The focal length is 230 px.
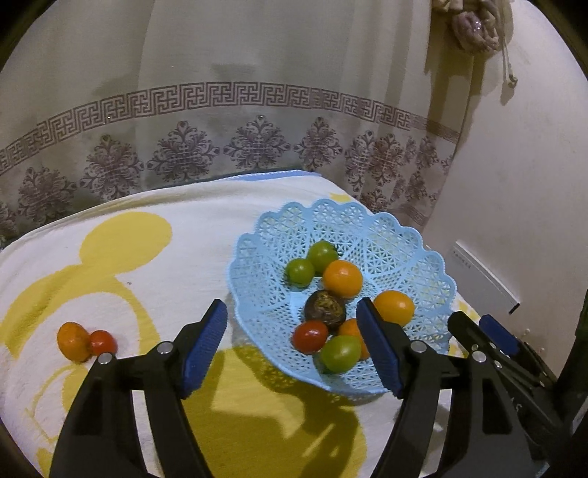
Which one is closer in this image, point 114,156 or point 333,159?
point 114,156

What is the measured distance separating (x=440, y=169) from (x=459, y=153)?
116 mm

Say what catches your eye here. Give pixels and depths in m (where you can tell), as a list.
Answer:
- small orange fruit (72, 340)
- small red tomato (103, 342)
- towel-covered counter (147, 279): 0.210 m

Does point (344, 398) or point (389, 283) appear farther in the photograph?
point (389, 283)

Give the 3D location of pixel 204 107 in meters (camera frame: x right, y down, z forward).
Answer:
(-0.156, -0.244, 0.336)

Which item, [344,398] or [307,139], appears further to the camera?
[307,139]

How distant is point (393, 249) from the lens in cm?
25.2

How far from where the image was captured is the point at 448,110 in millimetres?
588

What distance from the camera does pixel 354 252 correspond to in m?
0.27

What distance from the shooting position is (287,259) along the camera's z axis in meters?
0.24

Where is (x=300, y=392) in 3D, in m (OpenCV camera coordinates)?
(0.007, 0.120, 0.153)

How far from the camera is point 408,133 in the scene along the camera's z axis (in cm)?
48.2

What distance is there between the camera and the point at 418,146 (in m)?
0.72

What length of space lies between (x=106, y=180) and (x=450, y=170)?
1.10 meters

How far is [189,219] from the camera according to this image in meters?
0.30

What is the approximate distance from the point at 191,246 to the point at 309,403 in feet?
0.71

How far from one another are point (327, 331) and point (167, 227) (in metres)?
0.25

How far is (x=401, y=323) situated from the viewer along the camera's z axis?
0.596 ft
